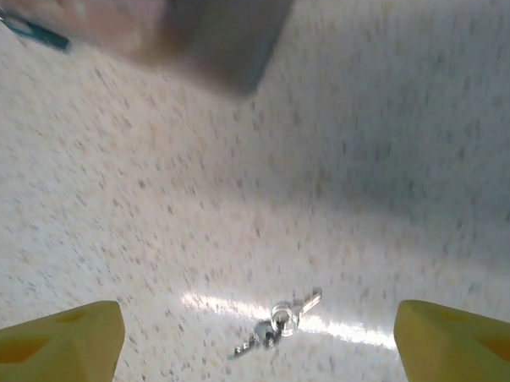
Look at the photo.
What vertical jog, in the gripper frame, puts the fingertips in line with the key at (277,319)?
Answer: Down by 62 millimetres.
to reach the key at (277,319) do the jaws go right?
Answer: Yes.
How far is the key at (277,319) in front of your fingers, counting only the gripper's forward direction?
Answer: 56 millimetres.
